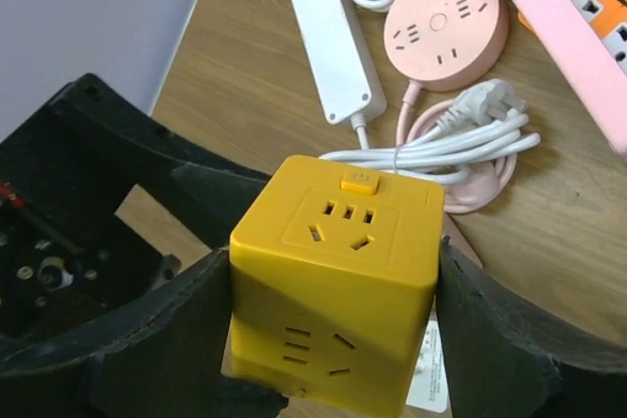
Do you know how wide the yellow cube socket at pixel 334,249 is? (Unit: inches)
Width-wise, the yellow cube socket at pixel 334,249 comes in at 2.2in.

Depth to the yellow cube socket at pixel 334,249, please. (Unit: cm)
The distance between the lens and the yellow cube socket at pixel 334,249 is 13.6cm.

